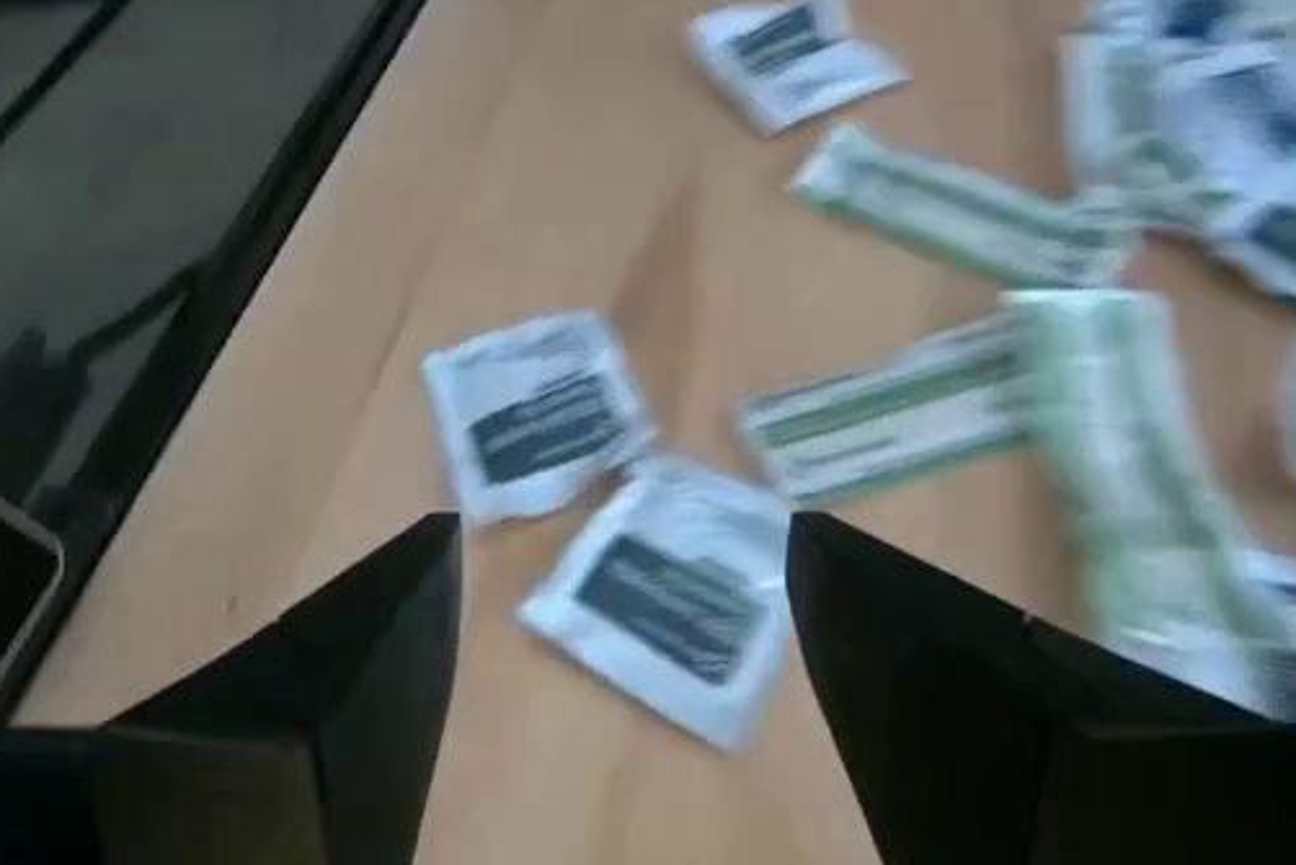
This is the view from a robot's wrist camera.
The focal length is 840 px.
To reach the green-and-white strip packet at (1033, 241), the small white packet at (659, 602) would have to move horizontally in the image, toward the right.
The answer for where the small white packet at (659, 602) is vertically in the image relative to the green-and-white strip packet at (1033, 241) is down.
